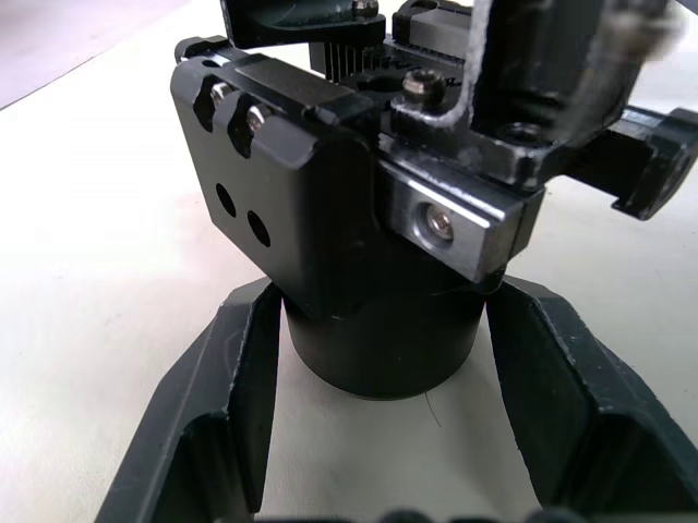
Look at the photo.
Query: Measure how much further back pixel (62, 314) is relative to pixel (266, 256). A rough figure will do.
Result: 5 cm
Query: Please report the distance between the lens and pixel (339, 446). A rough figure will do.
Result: 9 cm
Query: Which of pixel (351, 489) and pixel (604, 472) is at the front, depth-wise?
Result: Pixel (604, 472)
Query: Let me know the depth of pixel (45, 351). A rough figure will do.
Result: 11 cm
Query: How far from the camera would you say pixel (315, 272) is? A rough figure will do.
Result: 6 cm
